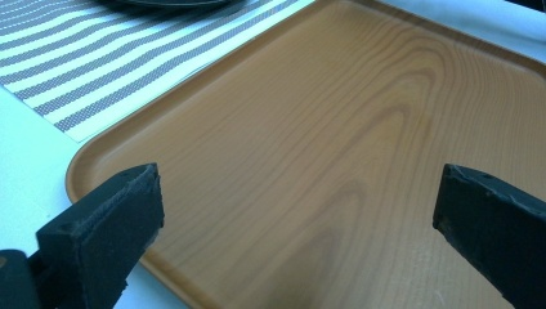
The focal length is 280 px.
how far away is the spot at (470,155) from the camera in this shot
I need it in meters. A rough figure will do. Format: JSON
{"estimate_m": 0.21}
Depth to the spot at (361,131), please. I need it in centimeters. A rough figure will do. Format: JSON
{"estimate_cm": 21}
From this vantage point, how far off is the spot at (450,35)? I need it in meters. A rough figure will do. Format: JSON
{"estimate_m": 0.32}
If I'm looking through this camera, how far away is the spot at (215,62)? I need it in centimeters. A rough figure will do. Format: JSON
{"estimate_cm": 23}
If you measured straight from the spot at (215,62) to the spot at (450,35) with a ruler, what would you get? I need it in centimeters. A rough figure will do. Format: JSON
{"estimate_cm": 28}
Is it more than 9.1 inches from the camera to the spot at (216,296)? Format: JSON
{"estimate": false}
